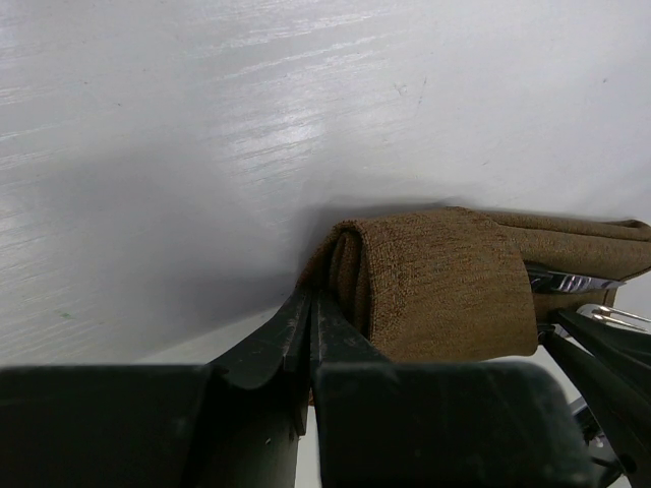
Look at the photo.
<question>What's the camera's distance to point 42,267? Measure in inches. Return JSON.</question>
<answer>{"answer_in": 4.0}</answer>
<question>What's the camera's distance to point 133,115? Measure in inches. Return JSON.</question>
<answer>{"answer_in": 3.7}</answer>
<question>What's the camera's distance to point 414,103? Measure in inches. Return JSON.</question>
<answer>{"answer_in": 5.1}</answer>
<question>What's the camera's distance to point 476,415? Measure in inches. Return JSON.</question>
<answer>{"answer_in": 1.2}</answer>
